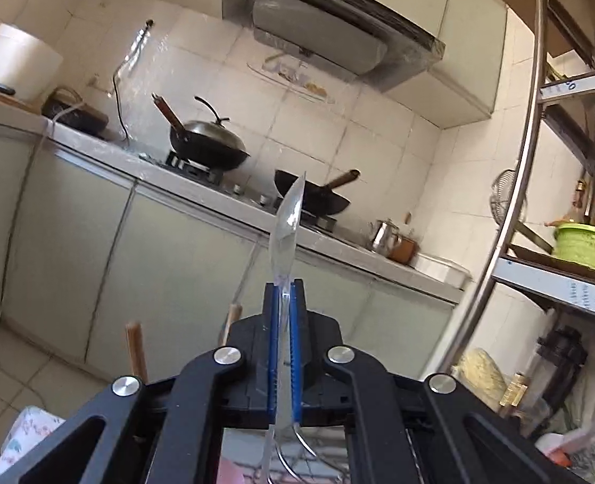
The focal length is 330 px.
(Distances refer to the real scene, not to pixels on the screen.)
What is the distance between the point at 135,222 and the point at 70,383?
61.0cm

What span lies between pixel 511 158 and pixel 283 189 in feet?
2.99

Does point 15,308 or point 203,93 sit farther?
point 203,93

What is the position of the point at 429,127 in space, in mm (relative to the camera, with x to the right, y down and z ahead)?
(721, -598, 1591)

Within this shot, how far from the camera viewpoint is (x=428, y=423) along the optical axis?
0.221 ft

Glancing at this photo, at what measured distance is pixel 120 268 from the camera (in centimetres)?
86.4

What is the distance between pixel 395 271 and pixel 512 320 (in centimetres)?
43.5

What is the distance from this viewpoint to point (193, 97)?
1.33 metres

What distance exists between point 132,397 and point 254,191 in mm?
1434

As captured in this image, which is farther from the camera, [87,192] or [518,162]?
[87,192]

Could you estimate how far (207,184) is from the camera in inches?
38.27

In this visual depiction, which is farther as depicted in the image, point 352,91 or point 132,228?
point 352,91

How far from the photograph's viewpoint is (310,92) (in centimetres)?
143.8

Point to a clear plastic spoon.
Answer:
(285, 223)

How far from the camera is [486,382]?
1.684 ft

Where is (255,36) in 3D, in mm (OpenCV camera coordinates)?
(-193, -964, 1322)

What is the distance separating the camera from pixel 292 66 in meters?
1.40

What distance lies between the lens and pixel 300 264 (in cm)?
97.3
